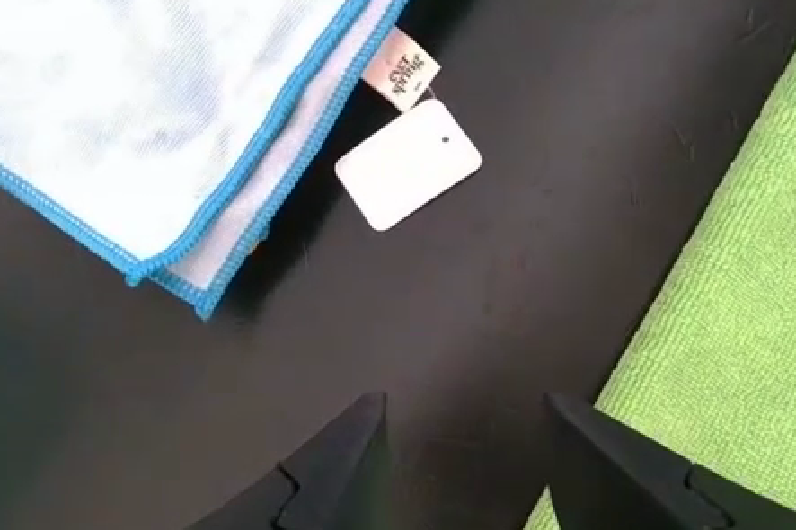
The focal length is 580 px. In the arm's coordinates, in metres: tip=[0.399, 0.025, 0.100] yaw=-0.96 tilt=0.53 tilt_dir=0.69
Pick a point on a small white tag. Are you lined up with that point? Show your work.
Small white tag: pixel (403, 69)
Where the gripper would land: (457, 424)
Error right in the picture ≈ -0.019 m
Error up in the picture ≈ 0.138 m
Picture right, in the arm's axes = (cos(yaw), sin(yaw)) = (cos(-0.96), sin(-0.96)) = (0.574, -0.819)
Picture up, in the arm's axes = (-sin(yaw), cos(yaw)) = (0.819, 0.574)
Move = error right · picture right + error up · picture up = -0.019 · (0.574, -0.819) + 0.138 · (0.819, 0.574) = (0.102, 0.095) m
New position = tip + move = (0.399, 0.025) + (0.102, 0.095) = (0.501, 0.120) m
Distance to move = √(0.102² + 0.095²) = 0.139 m
Lined up (within 0.02 m)? 0.139 ≥ 0.02, so no
